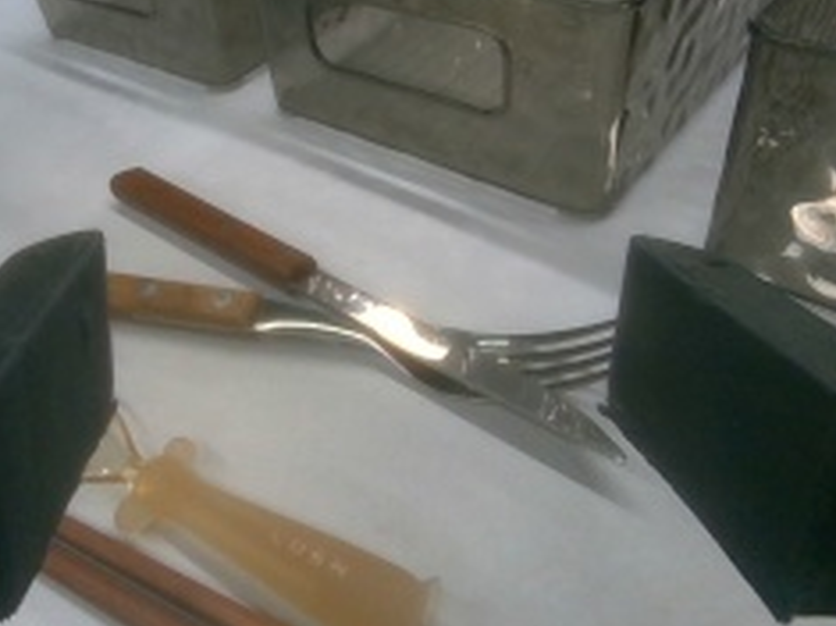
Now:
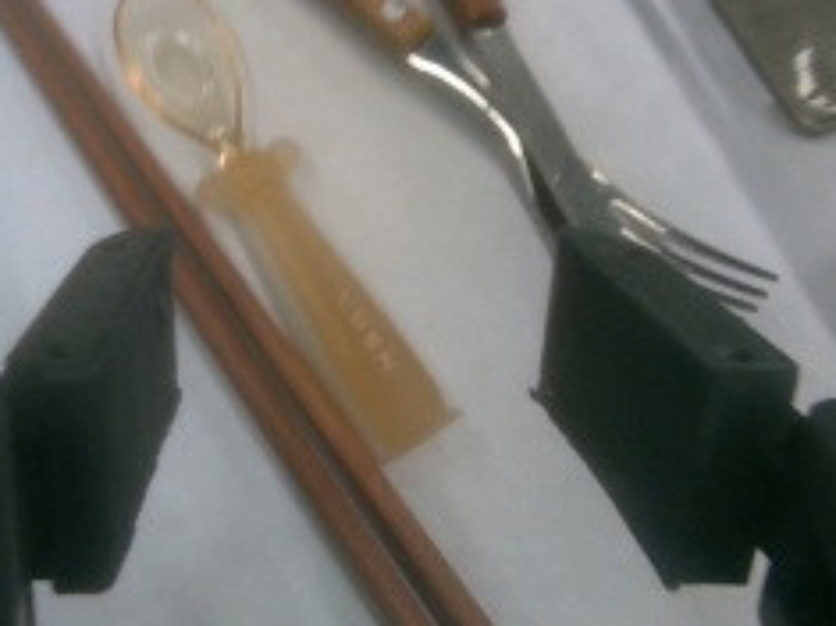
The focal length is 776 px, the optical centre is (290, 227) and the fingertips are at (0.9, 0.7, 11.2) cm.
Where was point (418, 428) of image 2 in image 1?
[402, 617]
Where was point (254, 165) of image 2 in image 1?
[156, 471]
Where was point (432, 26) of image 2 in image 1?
[259, 296]
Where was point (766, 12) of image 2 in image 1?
[512, 159]
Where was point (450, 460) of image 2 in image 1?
out of view
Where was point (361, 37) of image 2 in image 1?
[206, 335]
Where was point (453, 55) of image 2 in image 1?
[287, 306]
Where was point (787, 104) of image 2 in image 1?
[568, 205]
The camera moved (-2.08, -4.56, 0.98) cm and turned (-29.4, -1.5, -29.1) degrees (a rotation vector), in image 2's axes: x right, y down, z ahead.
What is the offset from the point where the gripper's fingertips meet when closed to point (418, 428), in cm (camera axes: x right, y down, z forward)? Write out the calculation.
Same point in image 1: (402, 617)
Lens distortion: small
Corrected for the turn = (402, 617) rotated by (29.4, 1.5, 29.1) degrees = (321, 215)
Shift in y = 215 - 428 = -213 px
Pixels from centre = 215 - 227 = -12 px
Depth = (focal length * move down - pixels from centre * move ahead) / shift = (776 * (-4.56) - (-12) * 0.98) / (-213) = (-3538.56 - (-11.76)) / (-213) = -3526.8 / (-213) = 16.6 cm
Right of the camera = (x - centre x) * depth / focal length = (418 - 290) * 16.6 / 776 = 2.7 cm
Down from the camera = (y - centre y) * depth / focal length = (428 - 227) * 16.6 / 776 = 4.3 cm
Offset = (right, down, depth) - fingertips = (2.7, 4.3, 16.6) - (0.9, 0.7, 11.2) = (1.8, 3.6, 5.4) cm
Would closing now pinch that exact spot? no
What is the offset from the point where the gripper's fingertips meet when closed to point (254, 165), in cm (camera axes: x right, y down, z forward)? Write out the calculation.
Same point in image 1: (156, 471)
Lens distortion: small
Corrected for the turn = (156, 471) rotated by (29.4, 1.5, 29.1) degrees = (177, -11)
Shift in y = -11 - 165 = -176 px
Pixels from centre = -11 - 227 = -238 px
Depth = (focal length * move down - pixels from centre * move ahead) / shift = (776 * (-4.56) - (-238) * 0.98) / (-176) = (-3538.56 - (-233.24)) / (-176) = -3305.32 / (-176) = 18.8 cm
Right of the camera = (x - centre x) * depth / focal length = (254 - 290) * 18.8 / 776 = -0.9 cm
Down from the camera = (y - centre y) * depth / focal length = (165 - 227) * 18.8 / 776 = -1.5 cm
Offset = (right, down, depth) - fingertips = (-0.9, -1.5, 18.8) - (0.9, 0.7, 11.2) = (-1.8, -2.2, 7.6) cm
Would closing now pinch that exact spot? no
